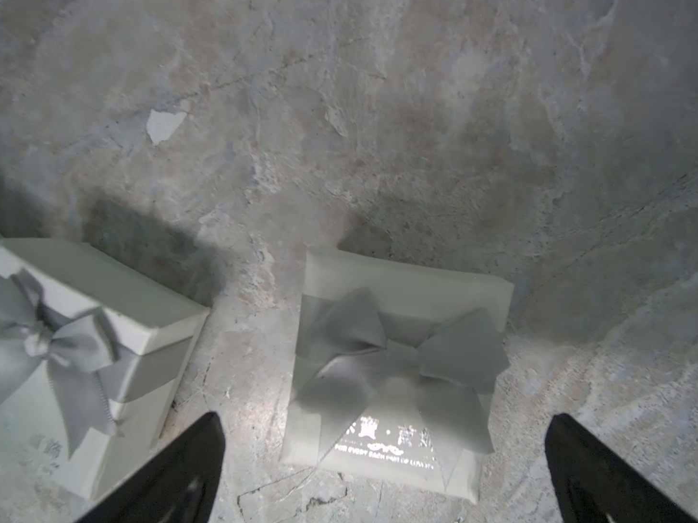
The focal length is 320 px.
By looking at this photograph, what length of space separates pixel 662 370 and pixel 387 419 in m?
0.133

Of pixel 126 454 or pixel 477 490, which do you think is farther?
pixel 126 454

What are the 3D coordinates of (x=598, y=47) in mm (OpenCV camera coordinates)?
(113, -90, 132)

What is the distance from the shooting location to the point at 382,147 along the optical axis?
0.497 feet

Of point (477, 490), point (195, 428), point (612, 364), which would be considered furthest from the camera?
point (612, 364)

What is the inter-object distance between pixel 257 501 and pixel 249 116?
0.589 feet

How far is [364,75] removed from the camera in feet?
0.496

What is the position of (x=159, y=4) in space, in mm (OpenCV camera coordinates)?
(-93, -120, 167)

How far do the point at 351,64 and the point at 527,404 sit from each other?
0.563 feet

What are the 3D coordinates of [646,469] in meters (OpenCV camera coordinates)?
(0.137, 0.089, 0.139)

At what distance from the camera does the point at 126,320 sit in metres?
0.134

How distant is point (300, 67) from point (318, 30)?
0.018 metres

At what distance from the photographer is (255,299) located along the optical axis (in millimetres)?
167

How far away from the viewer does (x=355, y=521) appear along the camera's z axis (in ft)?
0.541

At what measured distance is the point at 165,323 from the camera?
0.139m

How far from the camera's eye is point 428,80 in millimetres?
146

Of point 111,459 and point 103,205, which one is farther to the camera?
point 103,205

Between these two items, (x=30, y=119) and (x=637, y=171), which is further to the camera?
(x=30, y=119)

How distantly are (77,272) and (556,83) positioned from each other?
220 mm

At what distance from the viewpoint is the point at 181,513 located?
0.088m

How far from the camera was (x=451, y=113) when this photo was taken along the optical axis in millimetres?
145

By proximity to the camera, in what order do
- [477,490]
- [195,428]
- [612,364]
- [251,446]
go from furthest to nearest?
[251,446] → [612,364] → [477,490] → [195,428]

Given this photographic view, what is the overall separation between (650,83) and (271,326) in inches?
8.05
